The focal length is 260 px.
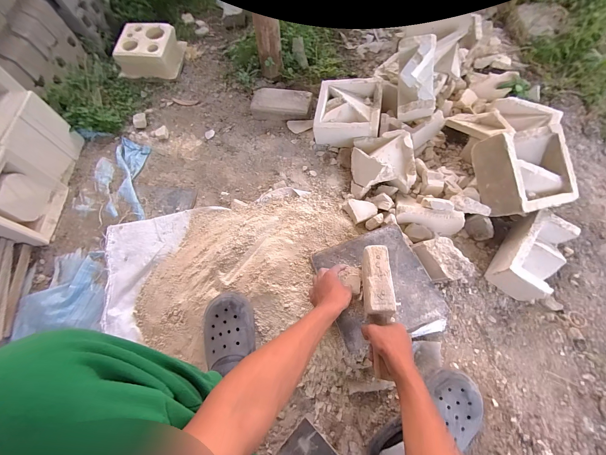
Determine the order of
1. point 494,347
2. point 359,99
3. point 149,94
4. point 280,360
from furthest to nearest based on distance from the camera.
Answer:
point 149,94, point 359,99, point 494,347, point 280,360

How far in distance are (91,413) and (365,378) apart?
0.535 metres

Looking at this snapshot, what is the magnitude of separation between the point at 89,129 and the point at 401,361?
1.183 metres

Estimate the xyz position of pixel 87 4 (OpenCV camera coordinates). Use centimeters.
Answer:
(-88.4, -91.4, 107.2)

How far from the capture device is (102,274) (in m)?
0.714

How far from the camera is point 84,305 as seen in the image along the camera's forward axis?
27.13 inches

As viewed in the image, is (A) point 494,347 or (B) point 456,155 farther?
(B) point 456,155

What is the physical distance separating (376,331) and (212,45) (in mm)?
1342

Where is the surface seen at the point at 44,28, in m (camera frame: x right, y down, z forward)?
(-0.890, -0.683, 0.898)

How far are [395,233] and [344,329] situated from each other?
0.269 meters

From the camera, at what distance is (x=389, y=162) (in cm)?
73.7

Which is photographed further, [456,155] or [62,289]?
[456,155]

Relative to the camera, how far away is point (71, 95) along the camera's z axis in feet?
2.979

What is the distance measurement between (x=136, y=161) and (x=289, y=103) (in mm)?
562

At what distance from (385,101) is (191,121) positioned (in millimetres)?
705

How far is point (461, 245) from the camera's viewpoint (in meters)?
0.729

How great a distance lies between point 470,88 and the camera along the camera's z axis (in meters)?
0.921

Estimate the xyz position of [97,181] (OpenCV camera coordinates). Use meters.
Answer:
(-0.677, -0.153, 0.862)

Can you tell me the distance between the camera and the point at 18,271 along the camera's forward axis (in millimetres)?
696

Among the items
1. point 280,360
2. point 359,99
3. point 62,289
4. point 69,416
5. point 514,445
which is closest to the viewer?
point 69,416

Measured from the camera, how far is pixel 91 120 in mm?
927

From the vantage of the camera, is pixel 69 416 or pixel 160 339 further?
pixel 160 339

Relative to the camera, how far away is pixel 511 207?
25.03 inches
